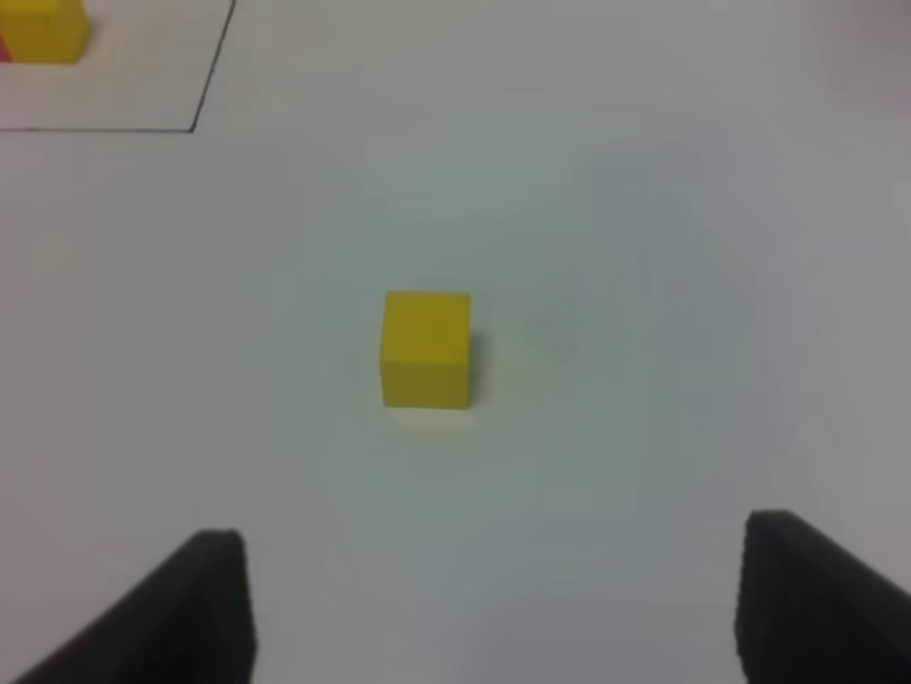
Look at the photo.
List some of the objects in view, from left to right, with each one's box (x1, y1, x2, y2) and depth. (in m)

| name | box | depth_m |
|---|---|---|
| yellow cube | [0, 0, 91, 63] | 0.541 |
| yellow cube | [380, 292, 471, 409] | 0.381 |

